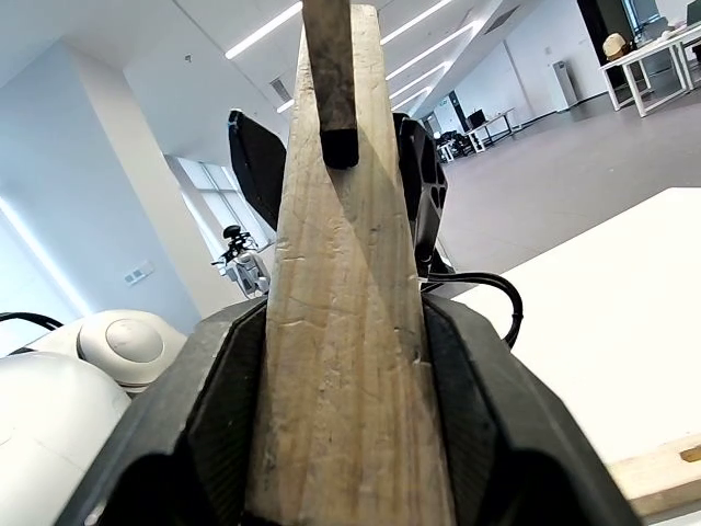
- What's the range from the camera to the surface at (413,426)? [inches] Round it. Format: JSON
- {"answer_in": 3}
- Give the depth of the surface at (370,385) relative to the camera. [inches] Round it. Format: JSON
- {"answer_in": 3}
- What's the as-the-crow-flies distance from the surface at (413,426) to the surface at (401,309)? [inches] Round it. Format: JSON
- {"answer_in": 1}
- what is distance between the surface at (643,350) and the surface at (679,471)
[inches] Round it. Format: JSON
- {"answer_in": 6}
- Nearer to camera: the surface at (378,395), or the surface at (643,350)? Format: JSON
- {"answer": "surface at (378,395)"}
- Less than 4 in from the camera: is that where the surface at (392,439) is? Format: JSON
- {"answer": true}
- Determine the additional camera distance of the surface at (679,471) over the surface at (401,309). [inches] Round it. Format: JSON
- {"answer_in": 6}
